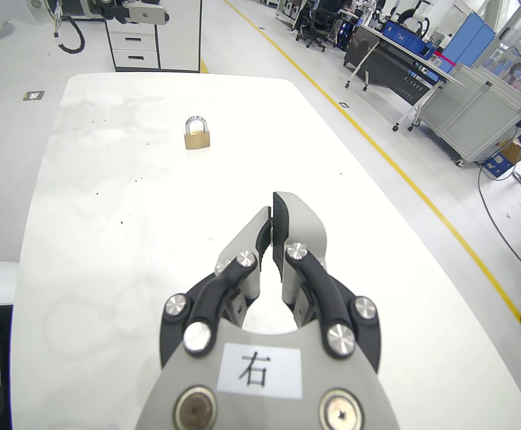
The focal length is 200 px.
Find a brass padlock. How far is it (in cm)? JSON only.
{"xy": [196, 139], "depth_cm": 35.4}
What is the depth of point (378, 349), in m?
0.059
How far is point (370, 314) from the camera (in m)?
0.065
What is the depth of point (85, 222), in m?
0.250
